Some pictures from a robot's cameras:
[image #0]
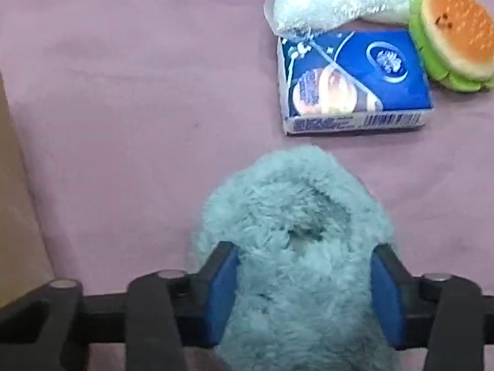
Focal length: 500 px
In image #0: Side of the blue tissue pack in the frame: right.
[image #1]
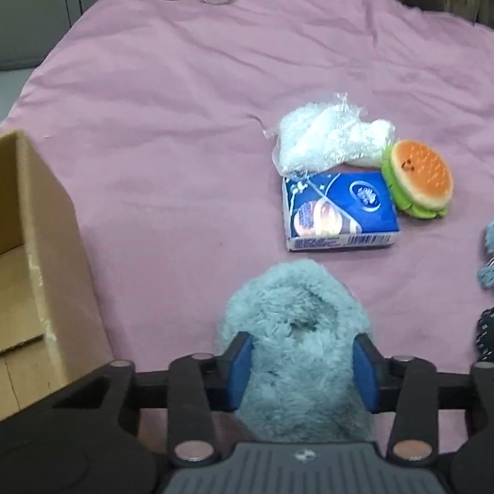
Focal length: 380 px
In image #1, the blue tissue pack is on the right.
